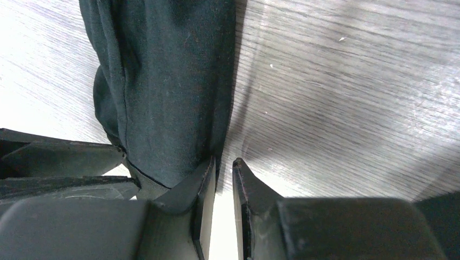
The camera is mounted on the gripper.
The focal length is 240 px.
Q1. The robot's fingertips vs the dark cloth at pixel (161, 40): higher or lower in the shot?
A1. In the shot, the robot's fingertips appear lower than the dark cloth at pixel (161, 40).

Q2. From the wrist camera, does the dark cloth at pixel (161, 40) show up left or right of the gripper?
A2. My answer: left.

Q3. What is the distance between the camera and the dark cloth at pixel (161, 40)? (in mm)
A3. Depth: 126 millimetres.

